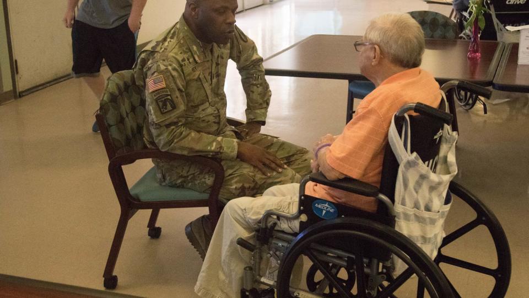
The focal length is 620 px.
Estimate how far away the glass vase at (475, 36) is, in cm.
350.0
